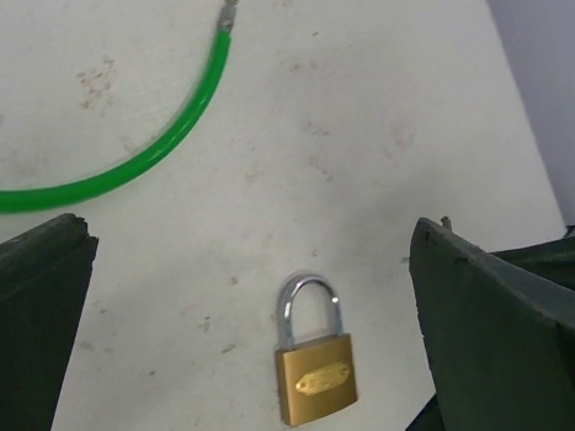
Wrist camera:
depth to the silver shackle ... 39.6 centimeters.
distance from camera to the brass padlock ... 38.3 centimeters.
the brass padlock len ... 10.1 centimeters.
